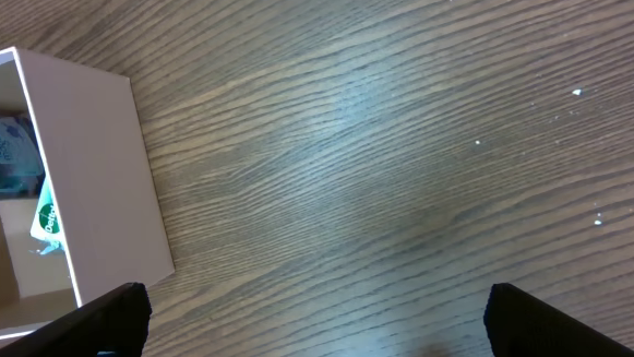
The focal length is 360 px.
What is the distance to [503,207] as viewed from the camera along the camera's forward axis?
0.273 meters

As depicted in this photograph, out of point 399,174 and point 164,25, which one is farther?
point 164,25

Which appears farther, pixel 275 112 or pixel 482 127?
pixel 275 112

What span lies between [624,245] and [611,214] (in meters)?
0.024

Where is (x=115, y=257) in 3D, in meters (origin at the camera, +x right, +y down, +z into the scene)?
(-0.150, 0.058, 0.260)

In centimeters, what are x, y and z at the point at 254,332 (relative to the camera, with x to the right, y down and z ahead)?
(-5.6, 13.9, 31.9)

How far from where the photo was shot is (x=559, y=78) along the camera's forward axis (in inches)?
10.21

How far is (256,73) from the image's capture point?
30.0cm

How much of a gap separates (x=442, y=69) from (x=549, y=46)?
7.6 centimetres

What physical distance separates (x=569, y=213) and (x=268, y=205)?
0.234m

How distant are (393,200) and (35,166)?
32.4 cm

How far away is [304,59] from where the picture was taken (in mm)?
292

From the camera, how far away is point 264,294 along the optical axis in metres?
0.314

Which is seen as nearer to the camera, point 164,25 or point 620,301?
point 620,301

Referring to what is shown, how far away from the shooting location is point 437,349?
290 millimetres

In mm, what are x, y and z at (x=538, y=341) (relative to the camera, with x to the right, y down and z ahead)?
(46, 34, 74)

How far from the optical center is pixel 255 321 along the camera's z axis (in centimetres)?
31.8

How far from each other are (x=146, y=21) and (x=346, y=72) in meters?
0.189

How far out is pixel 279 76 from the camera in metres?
0.297

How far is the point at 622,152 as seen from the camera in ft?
0.839

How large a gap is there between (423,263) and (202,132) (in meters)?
0.219
